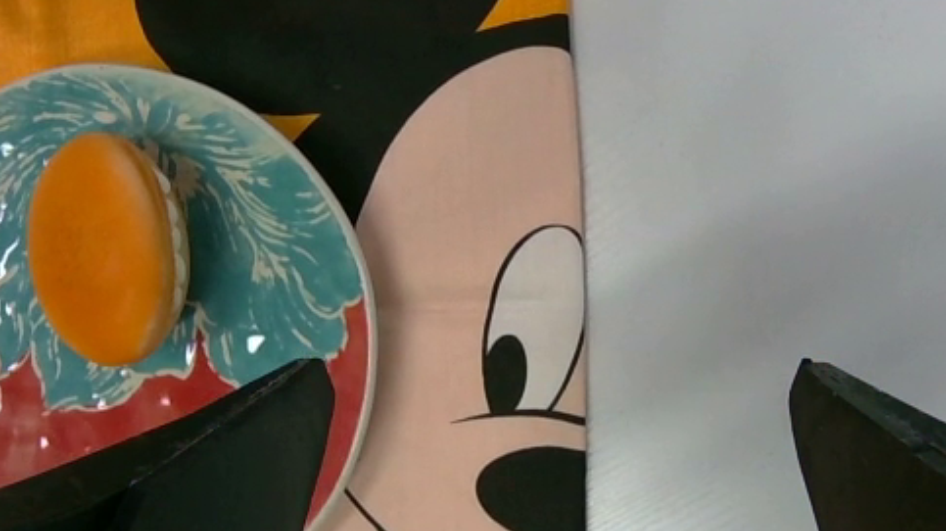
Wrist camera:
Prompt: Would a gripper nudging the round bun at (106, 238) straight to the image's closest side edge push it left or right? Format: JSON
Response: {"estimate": "left"}

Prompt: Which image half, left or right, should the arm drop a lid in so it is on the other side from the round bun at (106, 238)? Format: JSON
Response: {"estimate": "right"}

